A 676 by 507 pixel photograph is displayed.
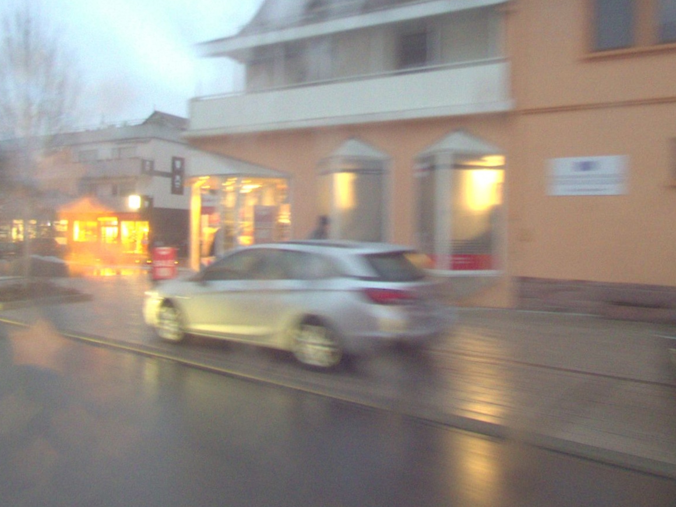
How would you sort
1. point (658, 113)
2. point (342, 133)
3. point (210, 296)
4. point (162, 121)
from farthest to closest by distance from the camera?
point (162, 121)
point (342, 133)
point (658, 113)
point (210, 296)

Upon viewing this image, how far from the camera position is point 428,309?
6.59 metres

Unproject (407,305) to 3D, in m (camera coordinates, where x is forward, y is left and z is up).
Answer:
(6.47, -0.75, -0.55)

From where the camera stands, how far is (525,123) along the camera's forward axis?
11526 millimetres

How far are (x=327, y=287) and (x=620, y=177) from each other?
22.8 feet

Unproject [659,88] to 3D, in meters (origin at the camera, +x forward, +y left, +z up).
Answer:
(10.52, -5.65, 2.85)

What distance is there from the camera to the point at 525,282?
11.6 meters

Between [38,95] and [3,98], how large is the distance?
74cm

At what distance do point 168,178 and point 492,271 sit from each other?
126 ft

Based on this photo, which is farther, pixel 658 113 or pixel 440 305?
pixel 658 113

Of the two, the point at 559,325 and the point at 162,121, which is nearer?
the point at 559,325

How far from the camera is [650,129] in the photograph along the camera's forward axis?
1059 cm

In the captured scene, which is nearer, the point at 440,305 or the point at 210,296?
the point at 440,305

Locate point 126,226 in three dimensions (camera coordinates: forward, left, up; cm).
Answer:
(5391, 2004, 246)

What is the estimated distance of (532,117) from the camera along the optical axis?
37.6 feet

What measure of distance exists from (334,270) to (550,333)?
645cm

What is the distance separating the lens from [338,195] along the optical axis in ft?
40.6

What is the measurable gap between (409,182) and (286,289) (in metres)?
6.41

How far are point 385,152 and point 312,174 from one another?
75.8 inches

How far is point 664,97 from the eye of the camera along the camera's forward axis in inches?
412

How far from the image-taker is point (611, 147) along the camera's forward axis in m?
10.9

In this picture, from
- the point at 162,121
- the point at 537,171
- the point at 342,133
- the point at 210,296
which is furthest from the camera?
the point at 162,121

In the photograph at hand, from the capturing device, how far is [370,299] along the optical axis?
247 inches
